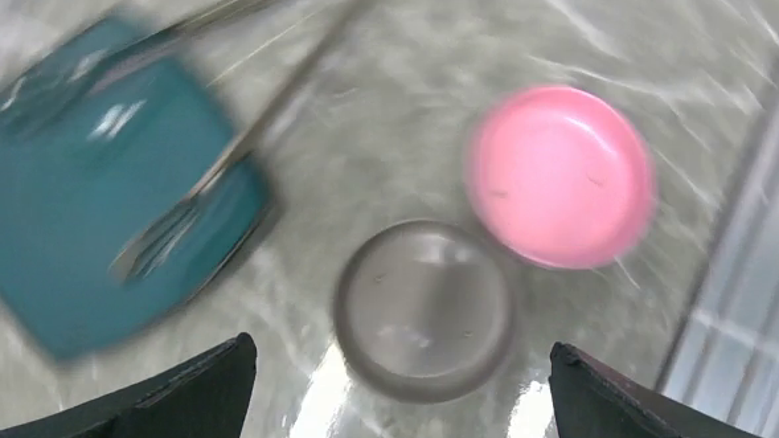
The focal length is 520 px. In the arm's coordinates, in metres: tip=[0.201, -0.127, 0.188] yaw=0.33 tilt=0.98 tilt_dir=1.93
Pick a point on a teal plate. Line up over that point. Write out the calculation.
Teal plate: at (86, 181)
Where the gripper would land: (426, 346)
Error right in the image: about -0.220 m
Error up in the image: about 0.103 m
Image right, in the arm's axes = (cos(yaw), sin(yaw)) = (cos(0.33), sin(0.33)) = (0.946, 0.324)
Image up, in the arm's axes = (-sin(yaw), cos(yaw)) = (-0.324, 0.946)
Move = error right * image right + error up * image up = -0.220 * (0.946, 0.324) + 0.103 * (-0.324, 0.946) = (-0.241, 0.026) m
New position = tip + move = (0.201, -0.127) + (-0.241, 0.026) = (-0.040, -0.101) m
Length of the move = sqrt((-0.241)^2 + 0.026^2) = 0.242 m
Lined up before moving (within 0.02 m)? 0.242 >= 0.02, so no
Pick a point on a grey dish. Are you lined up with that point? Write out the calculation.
Grey dish: at (425, 311)
Where the gripper would land: (426, 346)
Error right in the image: about -0.001 m
Error up in the image: about 0.022 m
Image right, in the arm's axes = (cos(yaw), sin(yaw)) = (cos(0.33), sin(0.33)) = (0.946, 0.324)
Image up, in the arm's axes = (-sin(yaw), cos(yaw)) = (-0.324, 0.946)
Move = error right * image right + error up * image up = -0.001 * (0.946, 0.324) + 0.022 * (-0.324, 0.946) = (-0.008, 0.020) m
New position = tip + move = (0.201, -0.127) + (-0.008, 0.020) = (0.193, -0.107) m
Length of the move = sqrt((-0.008)^2 + 0.020^2) = 0.022 m
Lined up (within 0.02 m)? 0.022 >= 0.02, so no
